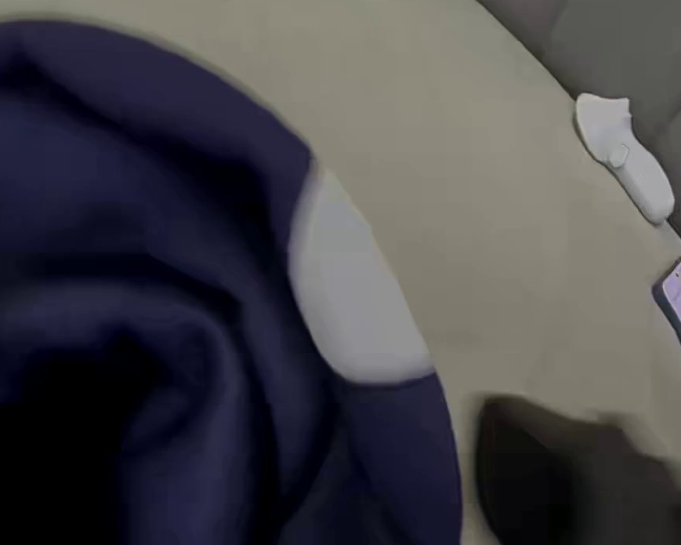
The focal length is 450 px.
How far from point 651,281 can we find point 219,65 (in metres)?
0.346

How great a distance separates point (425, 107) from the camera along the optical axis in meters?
0.293

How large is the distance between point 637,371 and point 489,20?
0.388 metres

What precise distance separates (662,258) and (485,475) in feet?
0.861

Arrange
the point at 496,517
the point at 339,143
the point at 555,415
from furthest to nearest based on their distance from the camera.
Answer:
the point at 339,143, the point at 555,415, the point at 496,517

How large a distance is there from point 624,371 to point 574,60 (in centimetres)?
31.4

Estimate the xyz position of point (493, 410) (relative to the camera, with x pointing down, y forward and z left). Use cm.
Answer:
(6.5, 19.8, -7.2)

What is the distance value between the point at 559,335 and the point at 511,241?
0.202 ft

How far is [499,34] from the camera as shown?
42.0cm

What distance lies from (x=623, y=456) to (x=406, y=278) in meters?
0.164

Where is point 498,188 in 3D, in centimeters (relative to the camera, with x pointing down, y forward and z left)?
(-5.1, 27.6, -10.3)

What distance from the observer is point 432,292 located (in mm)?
218

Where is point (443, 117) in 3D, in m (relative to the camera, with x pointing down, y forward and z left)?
(-0.106, 0.295, -0.074)

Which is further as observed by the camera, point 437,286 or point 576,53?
point 576,53

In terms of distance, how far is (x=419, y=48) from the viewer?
0.337m

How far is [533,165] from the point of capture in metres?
0.307

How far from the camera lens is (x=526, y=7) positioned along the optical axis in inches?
16.11

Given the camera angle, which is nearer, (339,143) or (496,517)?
(496,517)

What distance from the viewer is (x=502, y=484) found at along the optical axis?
0.592 ft

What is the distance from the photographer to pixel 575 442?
8.02 inches

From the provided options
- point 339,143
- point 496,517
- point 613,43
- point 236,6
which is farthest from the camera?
point 613,43

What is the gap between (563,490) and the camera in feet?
0.618

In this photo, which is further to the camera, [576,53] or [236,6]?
[576,53]
